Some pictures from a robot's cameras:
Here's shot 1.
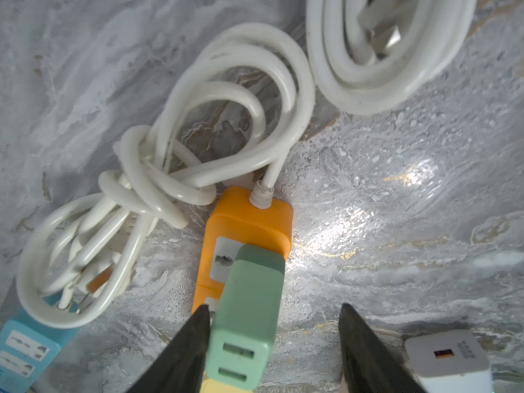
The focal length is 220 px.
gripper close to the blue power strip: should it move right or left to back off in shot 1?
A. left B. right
B
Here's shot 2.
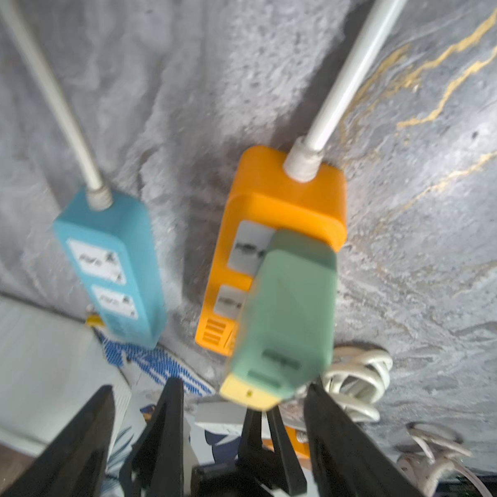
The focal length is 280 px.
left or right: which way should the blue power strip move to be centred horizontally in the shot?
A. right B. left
A
